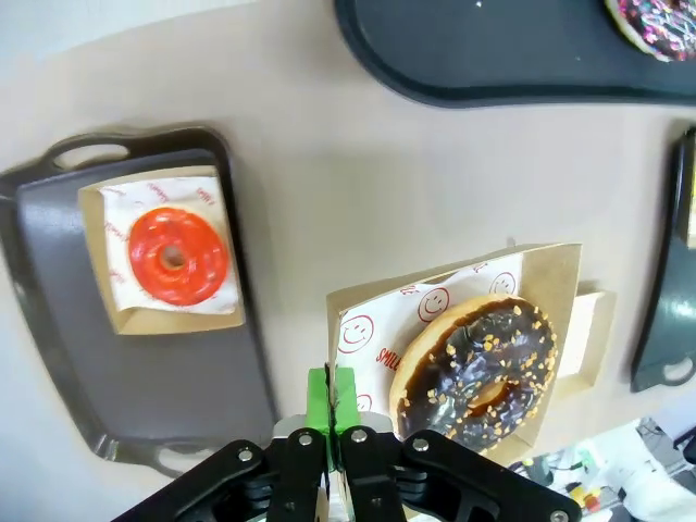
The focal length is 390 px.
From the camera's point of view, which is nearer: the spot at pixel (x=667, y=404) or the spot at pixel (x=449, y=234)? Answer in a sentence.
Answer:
Between the spot at pixel (x=667, y=404) and the spot at pixel (x=449, y=234), the lens is nearest to the spot at pixel (x=449, y=234).
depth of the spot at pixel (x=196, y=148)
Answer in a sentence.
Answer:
The spot at pixel (x=196, y=148) appears at a camera distance of 12.4 inches.
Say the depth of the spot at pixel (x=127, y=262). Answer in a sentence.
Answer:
The spot at pixel (x=127, y=262) has a depth from the camera of 13.4 inches.
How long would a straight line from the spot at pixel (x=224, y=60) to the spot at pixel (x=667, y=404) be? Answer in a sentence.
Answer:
The 3D distance between the spot at pixel (x=224, y=60) and the spot at pixel (x=667, y=404) comes to 33.9 inches.
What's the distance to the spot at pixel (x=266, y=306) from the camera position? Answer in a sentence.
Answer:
The depth of the spot at pixel (x=266, y=306) is 15.1 inches.
